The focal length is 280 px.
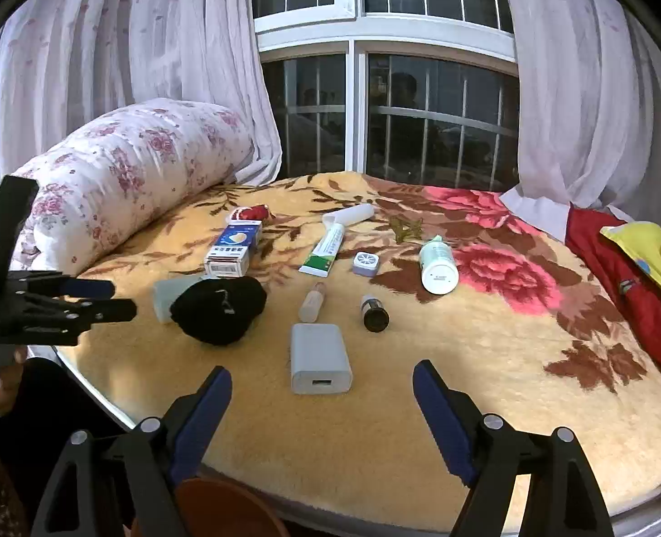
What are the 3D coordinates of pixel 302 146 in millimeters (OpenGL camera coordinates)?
(-88, 398, -841)

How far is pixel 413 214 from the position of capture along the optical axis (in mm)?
542

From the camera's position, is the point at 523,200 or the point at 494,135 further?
the point at 494,135

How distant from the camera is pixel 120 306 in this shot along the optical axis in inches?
6.45

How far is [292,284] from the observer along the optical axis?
0.33 metres

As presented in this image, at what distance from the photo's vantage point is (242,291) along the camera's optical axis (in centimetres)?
21.5

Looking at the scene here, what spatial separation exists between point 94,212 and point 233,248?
0.26 metres

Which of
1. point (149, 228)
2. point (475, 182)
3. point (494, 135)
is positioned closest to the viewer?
point (149, 228)

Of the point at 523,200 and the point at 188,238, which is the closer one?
the point at 188,238

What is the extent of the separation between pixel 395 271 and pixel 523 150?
44.8 centimetres

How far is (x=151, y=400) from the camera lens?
0.17 m

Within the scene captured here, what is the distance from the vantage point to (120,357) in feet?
0.64

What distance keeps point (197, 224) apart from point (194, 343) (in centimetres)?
33.3

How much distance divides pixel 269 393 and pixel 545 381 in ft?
0.73

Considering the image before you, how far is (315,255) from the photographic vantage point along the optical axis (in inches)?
14.79

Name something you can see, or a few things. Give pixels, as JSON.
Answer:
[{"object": "brown round bin", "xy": [229, 525]}]

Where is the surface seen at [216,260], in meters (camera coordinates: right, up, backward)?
(-0.138, 0.011, -0.320)

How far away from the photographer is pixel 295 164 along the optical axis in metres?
0.88
